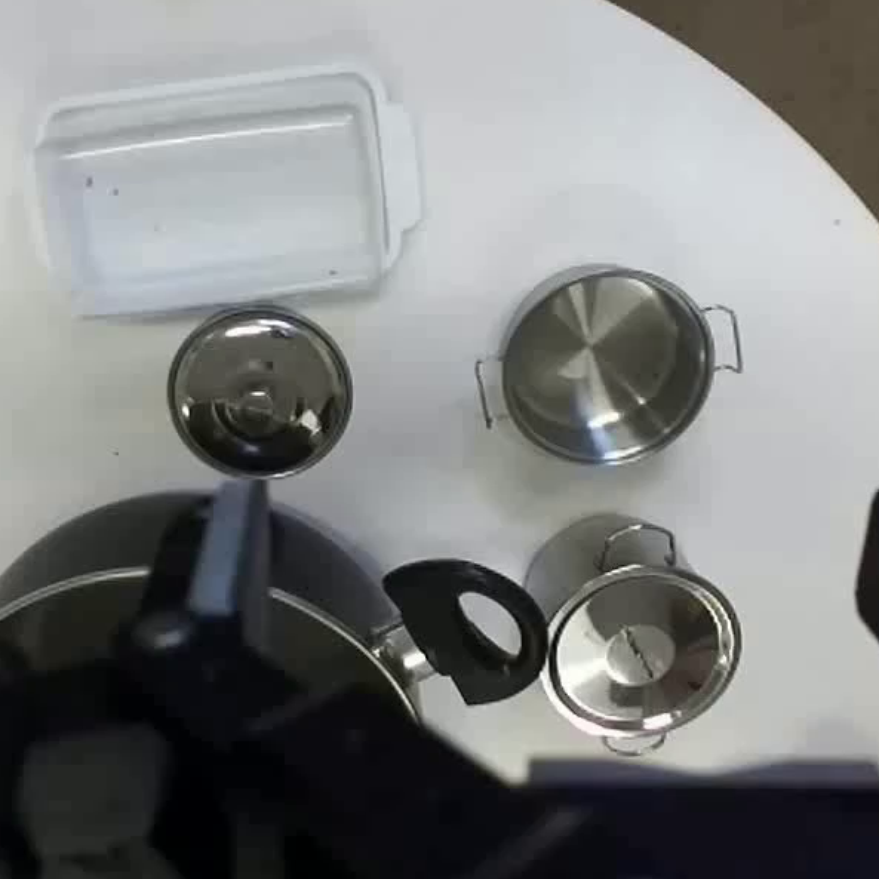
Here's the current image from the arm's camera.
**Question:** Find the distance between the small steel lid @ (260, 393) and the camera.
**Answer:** 550 mm

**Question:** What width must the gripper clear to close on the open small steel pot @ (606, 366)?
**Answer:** 103 mm

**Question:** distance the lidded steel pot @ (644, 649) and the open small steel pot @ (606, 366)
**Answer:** 142 mm

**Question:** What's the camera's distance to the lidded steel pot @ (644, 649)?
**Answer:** 541 mm

